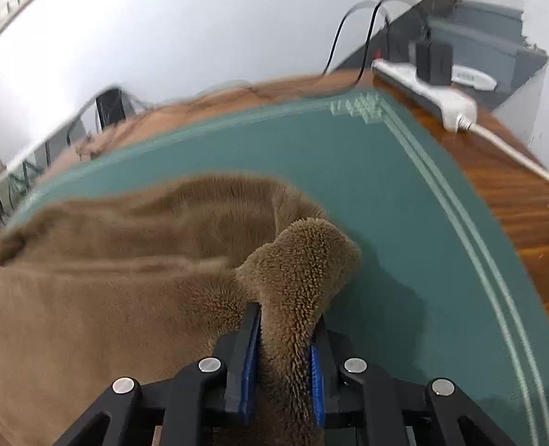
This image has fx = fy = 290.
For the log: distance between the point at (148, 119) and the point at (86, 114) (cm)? 187.7
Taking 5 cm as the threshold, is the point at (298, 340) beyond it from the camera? Yes.
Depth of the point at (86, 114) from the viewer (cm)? 182.4
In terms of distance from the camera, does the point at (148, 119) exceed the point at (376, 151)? Yes.
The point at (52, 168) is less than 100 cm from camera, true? Yes.
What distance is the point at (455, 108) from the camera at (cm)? 28.2
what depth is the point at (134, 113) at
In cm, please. 185.5
